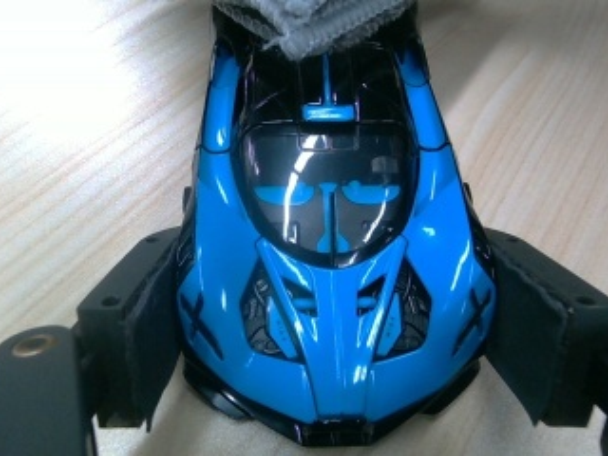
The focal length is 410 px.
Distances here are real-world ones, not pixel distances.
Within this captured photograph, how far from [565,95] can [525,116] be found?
0.068 feet

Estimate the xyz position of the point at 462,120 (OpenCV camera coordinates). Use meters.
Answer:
(0.054, -0.036, 0.142)

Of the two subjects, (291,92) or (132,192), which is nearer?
(291,92)

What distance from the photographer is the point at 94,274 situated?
0.11 meters

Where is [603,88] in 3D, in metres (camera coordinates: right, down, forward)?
(0.109, -0.051, 0.153)

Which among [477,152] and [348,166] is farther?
[477,152]

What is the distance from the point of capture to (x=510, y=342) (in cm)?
7.7

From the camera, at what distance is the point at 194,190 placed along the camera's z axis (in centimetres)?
8.6

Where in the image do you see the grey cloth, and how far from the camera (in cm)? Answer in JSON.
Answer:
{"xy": [312, 19], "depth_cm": 7.9}

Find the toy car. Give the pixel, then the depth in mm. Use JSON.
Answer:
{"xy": [331, 257], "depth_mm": 78}

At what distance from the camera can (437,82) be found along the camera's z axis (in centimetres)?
15.1

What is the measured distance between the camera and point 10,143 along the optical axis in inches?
5.09

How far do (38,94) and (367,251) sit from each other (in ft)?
0.44

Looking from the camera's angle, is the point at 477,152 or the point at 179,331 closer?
the point at 179,331

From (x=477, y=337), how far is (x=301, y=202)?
42mm

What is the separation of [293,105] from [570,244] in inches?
3.55

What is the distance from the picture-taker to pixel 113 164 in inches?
4.99

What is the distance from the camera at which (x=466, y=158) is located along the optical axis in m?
0.13

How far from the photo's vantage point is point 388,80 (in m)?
0.09
